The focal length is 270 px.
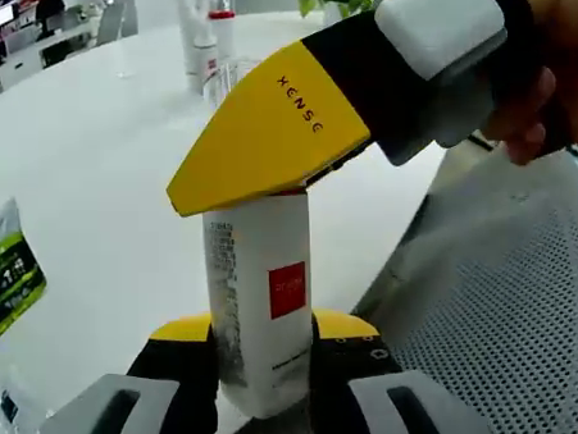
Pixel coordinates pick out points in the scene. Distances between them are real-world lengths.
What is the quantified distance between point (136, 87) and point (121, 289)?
0.408 meters

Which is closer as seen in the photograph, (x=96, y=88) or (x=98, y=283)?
(x=98, y=283)

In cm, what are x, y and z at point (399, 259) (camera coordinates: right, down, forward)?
(9.3, 3.7, 21.5)

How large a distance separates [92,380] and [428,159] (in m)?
0.408

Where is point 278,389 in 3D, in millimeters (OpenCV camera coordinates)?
(-2, 66, 88)

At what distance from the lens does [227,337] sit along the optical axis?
0.085 m

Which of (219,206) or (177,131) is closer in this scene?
(219,206)

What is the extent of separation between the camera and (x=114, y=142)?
0.933ft

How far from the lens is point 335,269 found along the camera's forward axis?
202 mm

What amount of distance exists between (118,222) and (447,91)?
0.808 feet

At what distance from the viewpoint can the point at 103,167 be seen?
9.92 inches

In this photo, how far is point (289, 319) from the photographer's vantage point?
86mm

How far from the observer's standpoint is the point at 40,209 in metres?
0.199

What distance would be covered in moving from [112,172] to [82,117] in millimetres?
197

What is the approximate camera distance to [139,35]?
0.802 metres

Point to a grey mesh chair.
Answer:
[492, 332]

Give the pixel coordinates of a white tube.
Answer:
(195, 22)

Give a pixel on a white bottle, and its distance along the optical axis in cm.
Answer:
(259, 306), 8.1 cm

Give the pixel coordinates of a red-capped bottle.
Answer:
[223,27]

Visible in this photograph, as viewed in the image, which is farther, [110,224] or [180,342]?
[110,224]

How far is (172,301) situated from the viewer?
16.9 centimetres

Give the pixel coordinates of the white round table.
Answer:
(95, 165)
